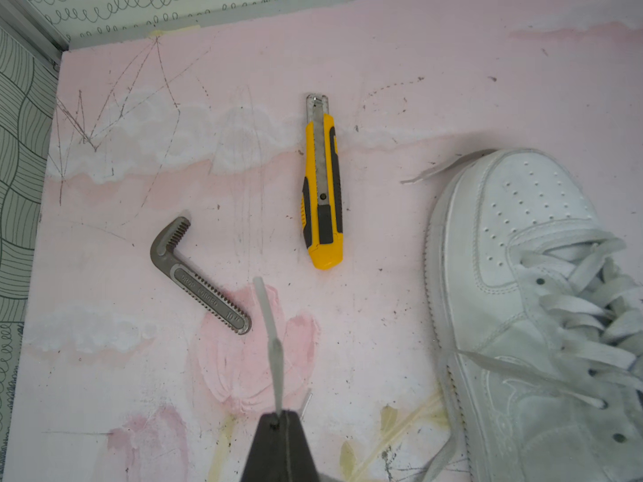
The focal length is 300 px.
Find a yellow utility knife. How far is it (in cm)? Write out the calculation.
Location: (320, 192)
Edges: (317, 94), (323, 269)
Span in the image = sqrt((323 - 317)^2 + (269 - 94)^2) = 175 px
Actual span: about 15.8 cm
Depth = focal length * actual span / span in the image = 300 * 15.8 / 175 = 27.1 cm
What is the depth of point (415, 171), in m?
0.270
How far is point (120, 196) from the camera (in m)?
0.319
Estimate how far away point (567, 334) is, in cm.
15.6
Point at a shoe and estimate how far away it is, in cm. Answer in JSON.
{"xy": [582, 426], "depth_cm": 13.8}
